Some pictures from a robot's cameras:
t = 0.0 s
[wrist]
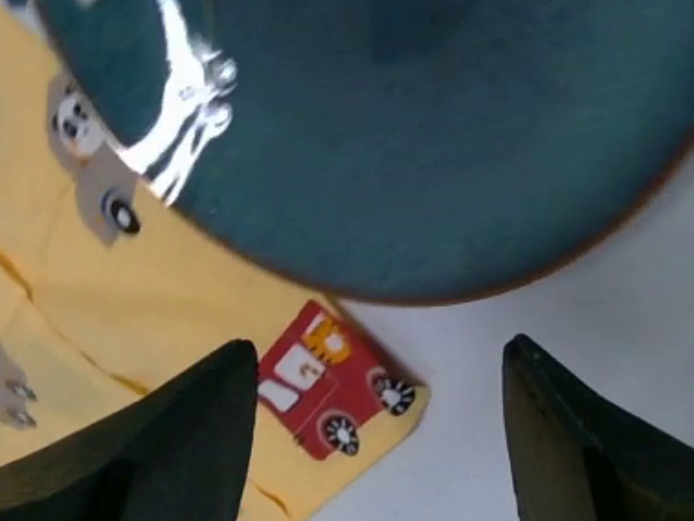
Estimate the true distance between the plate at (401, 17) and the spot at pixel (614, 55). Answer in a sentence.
I get 6.1cm.

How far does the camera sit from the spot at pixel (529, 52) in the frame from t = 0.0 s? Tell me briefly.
17.5cm, roughly.

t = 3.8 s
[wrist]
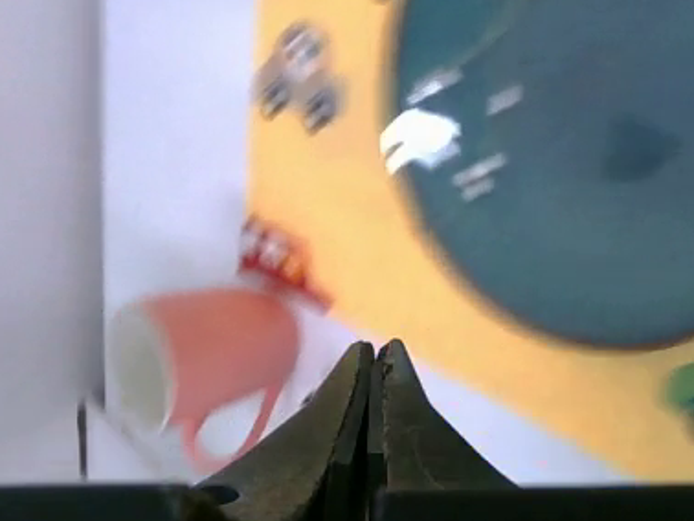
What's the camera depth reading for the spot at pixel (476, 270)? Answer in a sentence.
The camera is 33.1cm from the spot at pixel (476, 270).

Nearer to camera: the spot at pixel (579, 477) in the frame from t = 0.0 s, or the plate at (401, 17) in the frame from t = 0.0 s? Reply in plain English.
Should be the spot at pixel (579, 477) in the frame from t = 0.0 s.

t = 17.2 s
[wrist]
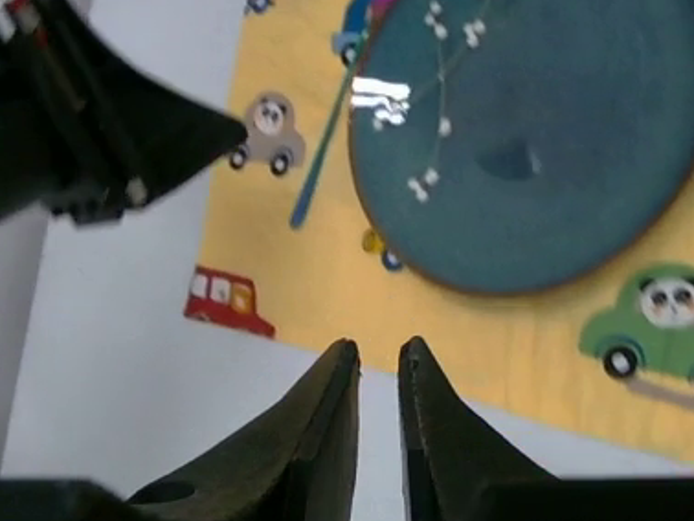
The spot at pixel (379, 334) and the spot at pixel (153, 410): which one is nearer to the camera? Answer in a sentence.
The spot at pixel (379, 334) is nearer.

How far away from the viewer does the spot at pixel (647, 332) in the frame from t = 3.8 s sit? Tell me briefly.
26.9cm or so.

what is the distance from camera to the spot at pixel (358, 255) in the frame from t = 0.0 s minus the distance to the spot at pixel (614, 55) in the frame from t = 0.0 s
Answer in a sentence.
That's about 6.1cm.

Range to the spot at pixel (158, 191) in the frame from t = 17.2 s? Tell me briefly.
Approximately 34.0cm.

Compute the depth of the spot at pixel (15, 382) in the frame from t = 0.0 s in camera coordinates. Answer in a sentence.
Its depth is about 42.6cm.

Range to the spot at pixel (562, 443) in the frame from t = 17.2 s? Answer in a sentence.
It's roughly 35.9cm from the lens.

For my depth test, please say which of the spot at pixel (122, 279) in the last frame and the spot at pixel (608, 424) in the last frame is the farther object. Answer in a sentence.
I'd go with the spot at pixel (122, 279) in the last frame.

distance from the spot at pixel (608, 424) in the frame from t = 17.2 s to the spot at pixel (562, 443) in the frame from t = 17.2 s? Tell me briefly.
Just about 2.7cm.

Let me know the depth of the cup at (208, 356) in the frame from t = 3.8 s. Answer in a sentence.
Its depth is about 43.2cm.

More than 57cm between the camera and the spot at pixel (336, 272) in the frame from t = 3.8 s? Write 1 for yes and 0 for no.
0

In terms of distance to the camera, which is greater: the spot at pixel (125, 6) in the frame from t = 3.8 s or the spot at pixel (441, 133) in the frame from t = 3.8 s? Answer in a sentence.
The spot at pixel (125, 6) in the frame from t = 3.8 s is further away.

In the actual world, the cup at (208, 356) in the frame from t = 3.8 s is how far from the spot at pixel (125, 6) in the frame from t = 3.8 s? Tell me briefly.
Around 33.0cm, point to point.

